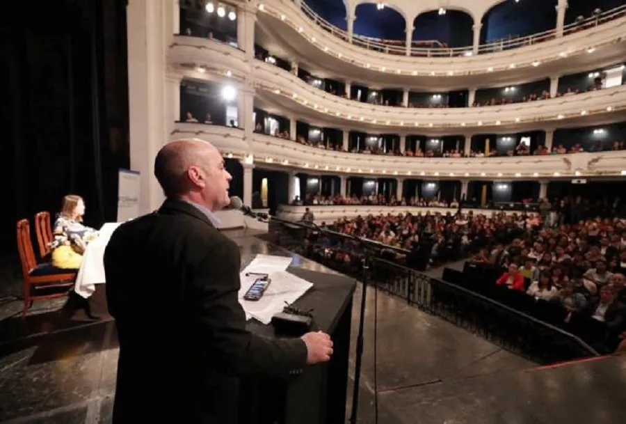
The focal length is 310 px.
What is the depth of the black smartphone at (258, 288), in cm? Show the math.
Edges: (267, 275), (248, 300)
Physical size parallel to the image plane ≈ 13.5 cm
Size in pixels = √((267 - 248)² + (300 - 275)²) = 31 px
Distance from the camera = focal length · physical size / size in pixels = 310 · 13.5 / 31 = 135.0 cm
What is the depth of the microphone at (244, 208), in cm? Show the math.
Edges: (229, 201), (268, 215)
Physical size parallel to the image plane ≈ 26.3 cm
Size in pixels = √((268 - 229)² + (215 - 201)²) = 41 px
Distance from the camera = focal length · physical size / size in pixels = 310 · 26.3 / 41 = 198.9 cm
